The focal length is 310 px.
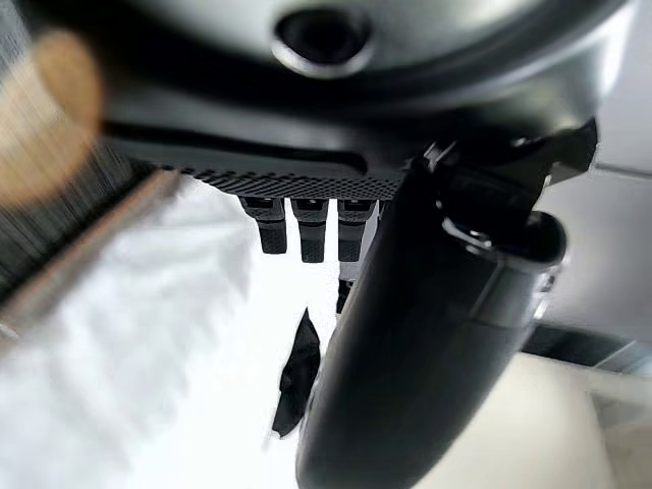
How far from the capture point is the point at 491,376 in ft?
0.181

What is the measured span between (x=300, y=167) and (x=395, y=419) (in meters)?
0.055

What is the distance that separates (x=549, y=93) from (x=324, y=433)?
0.079m

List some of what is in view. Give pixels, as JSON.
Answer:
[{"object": "black garment", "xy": [296, 377]}]

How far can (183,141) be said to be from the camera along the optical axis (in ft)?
0.182

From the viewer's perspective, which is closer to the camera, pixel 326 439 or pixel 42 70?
pixel 42 70

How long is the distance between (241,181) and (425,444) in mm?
74

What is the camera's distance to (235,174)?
0.240 feet

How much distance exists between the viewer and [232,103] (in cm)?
4.9

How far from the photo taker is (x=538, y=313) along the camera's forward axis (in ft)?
0.170

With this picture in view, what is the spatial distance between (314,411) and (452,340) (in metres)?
0.042

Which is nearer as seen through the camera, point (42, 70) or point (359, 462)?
point (42, 70)

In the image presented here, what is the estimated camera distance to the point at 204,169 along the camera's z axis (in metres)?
0.069

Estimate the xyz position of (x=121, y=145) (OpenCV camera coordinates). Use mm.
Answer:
(-40, -20, 57)

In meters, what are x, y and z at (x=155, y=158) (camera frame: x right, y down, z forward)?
(-0.037, -0.019, 0.061)

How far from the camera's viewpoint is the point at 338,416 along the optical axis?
6.7cm

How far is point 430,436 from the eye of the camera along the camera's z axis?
61 millimetres
